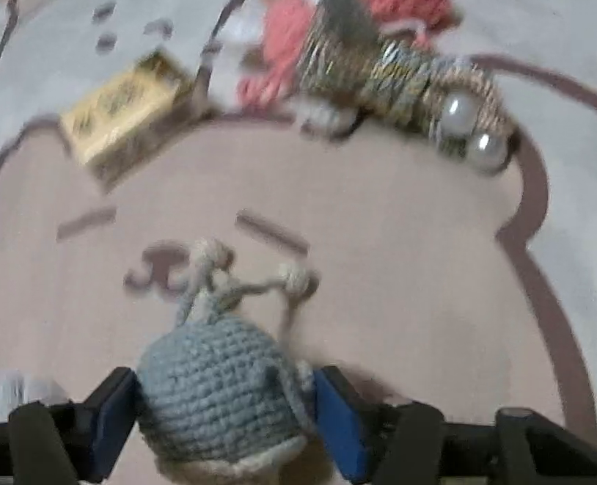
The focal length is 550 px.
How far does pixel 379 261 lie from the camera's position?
20.8 centimetres

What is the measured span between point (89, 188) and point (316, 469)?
0.627 feet

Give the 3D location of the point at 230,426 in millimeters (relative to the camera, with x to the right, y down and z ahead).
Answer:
(-15, 43, 122)

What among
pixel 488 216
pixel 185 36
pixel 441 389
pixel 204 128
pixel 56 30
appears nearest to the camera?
pixel 441 389

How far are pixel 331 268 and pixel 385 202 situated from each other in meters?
0.036

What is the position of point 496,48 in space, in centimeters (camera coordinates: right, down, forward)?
(10.2, -9.6, 25.0)

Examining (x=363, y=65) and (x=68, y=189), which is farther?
(x=68, y=189)

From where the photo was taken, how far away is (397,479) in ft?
0.232

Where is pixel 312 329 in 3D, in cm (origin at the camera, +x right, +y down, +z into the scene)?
(0.5, 3.2, 20.1)

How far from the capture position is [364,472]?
9.9cm

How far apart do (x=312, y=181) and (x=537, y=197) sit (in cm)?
9.7

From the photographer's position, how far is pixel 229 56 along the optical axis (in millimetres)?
308

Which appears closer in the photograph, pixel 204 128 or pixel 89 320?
pixel 89 320

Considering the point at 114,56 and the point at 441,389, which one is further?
the point at 114,56

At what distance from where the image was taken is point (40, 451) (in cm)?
7.2

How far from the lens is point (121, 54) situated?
0.342 metres

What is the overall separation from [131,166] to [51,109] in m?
0.107

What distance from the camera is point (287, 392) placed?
0.128 m

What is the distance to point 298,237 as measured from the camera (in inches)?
8.89

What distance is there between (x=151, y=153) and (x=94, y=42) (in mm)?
149

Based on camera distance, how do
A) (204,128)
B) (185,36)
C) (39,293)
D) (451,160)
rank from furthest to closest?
(185,36) > (204,128) > (39,293) > (451,160)

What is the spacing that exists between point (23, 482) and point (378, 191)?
18.7 cm

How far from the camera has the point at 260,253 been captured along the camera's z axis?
0.226 metres
